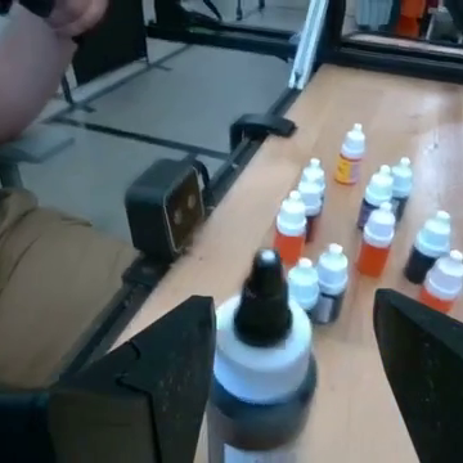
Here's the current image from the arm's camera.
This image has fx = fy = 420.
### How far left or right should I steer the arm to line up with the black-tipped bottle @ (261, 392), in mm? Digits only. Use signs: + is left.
+9

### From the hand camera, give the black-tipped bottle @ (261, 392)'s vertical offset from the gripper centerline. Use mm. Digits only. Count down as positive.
+19

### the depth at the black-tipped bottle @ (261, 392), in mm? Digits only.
105

